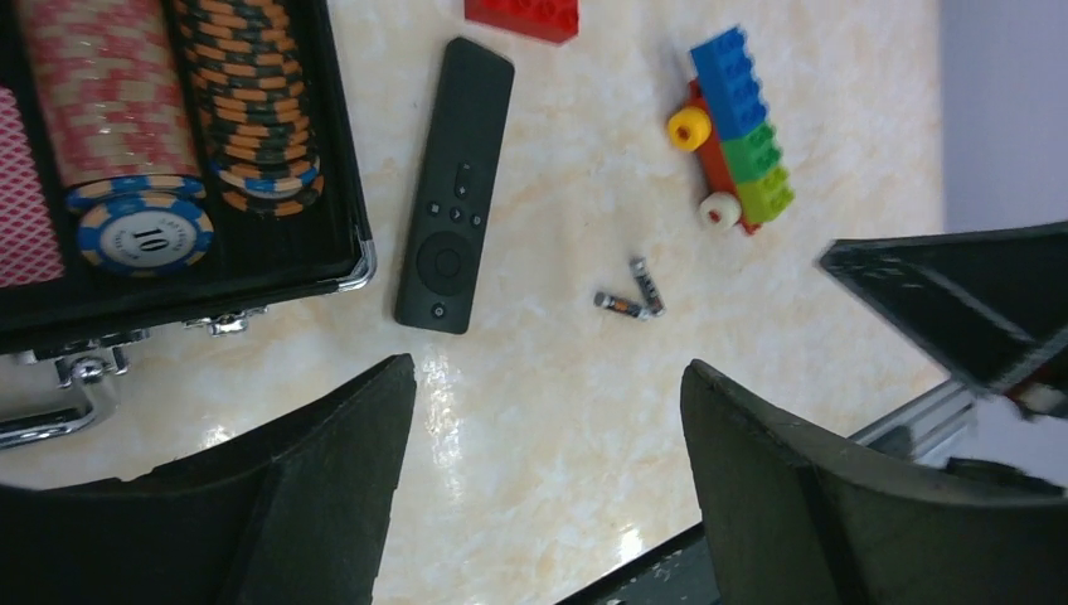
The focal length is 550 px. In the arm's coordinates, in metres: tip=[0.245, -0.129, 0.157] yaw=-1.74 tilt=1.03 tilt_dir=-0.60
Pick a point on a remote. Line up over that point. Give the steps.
Remote: pixel (454, 192)
Where the gripper would land: (374, 348)
Gap right in the picture ≈ 0.034 m
Gap up in the picture ≈ 0.079 m
Picture right, in the arm's axes = (cos(yaw), sin(yaw)) = (cos(-1.74), sin(-1.74)) = (-0.168, -0.986)
Picture up, in the arm's axes = (-sin(yaw), cos(yaw)) = (0.986, -0.168)
Move = gap right × picture right + gap up × picture up = 0.034 × (-0.168, -0.986) + 0.079 × (0.986, -0.168) = (0.072, -0.047) m
New position = tip + move = (0.245, -0.129) + (0.072, -0.047) = (0.317, -0.176) m
Length of the move = √(0.072² + (-0.047)²) = 0.086 m
Lined up before the move (within 0.02 m)? 0.086 ≥ 0.02, so no
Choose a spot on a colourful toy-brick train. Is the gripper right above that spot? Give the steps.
Colourful toy-brick train: pixel (721, 129)
Where the gripper would land: (374, 348)
Gap right in the picture ≈ 0.219 m
Gap up in the picture ≈ 0.142 m
Picture right, in the arm's axes = (cos(yaw), sin(yaw)) = (cos(-1.74), sin(-1.74)) = (-0.168, -0.986)
Picture up, in the arm's axes = (-sin(yaw), cos(yaw)) = (0.986, -0.168)
Move = gap right × picture right + gap up × picture up = 0.219 × (-0.168, -0.986) + 0.142 × (0.986, -0.168) = (0.103, -0.240) m
New position = tip + move = (0.245, -0.129) + (0.103, -0.240) = (0.348, -0.369) m
Length of the move = √(0.103² + (-0.240)²) = 0.261 m
Lined up (within 0.02 m)? 0.261 ≥ 0.02, so no
